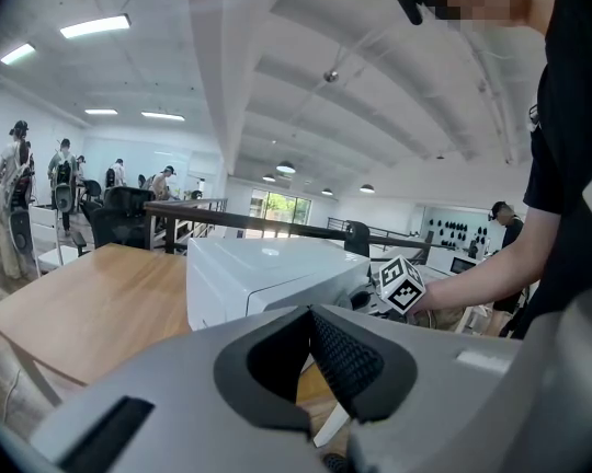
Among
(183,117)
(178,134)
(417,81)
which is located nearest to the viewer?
(417,81)

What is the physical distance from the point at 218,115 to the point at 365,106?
293.2 centimetres

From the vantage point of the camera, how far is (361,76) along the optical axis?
193.9 centimetres

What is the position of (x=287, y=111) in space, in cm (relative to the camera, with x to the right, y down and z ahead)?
(-24.8, -301.6, 336.3)

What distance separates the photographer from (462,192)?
3306 millimetres

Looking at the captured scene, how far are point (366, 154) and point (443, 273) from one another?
4.251 m

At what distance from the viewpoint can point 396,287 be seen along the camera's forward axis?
266 mm

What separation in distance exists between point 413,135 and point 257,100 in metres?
3.999

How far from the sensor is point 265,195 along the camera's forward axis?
552.4 cm

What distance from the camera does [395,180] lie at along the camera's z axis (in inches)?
188.74

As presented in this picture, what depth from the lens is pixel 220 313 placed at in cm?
25.5

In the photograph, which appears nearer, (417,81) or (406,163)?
(417,81)

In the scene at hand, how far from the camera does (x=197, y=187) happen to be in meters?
4.656

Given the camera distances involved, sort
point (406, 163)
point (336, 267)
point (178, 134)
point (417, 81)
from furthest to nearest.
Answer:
point (406, 163)
point (178, 134)
point (417, 81)
point (336, 267)

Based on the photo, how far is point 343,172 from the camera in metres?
5.612

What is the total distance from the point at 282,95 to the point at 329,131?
5.481 feet

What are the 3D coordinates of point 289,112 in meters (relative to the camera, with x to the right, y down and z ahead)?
(-0.195, -3.001, 3.385)

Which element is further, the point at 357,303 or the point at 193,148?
the point at 193,148

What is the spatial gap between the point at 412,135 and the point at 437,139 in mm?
687

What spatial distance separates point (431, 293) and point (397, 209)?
18.504 ft

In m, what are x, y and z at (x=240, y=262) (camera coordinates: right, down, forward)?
(-0.101, 0.048, 0.298)

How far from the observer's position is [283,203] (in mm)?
5563

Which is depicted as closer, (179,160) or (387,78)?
(387,78)
